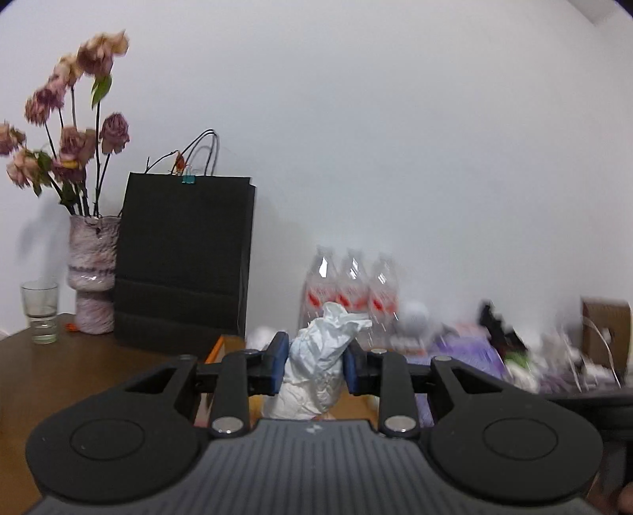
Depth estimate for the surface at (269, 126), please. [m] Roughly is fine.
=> approximately 0.56 metres
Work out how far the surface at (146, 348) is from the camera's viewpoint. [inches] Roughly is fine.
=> approximately 18 inches
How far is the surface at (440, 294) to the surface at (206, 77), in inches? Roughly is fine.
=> approximately 29 inches
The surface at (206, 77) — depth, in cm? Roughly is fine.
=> approximately 53 centimetres
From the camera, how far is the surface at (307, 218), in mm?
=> approximately 588 millimetres
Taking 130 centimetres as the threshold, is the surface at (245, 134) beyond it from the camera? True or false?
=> false
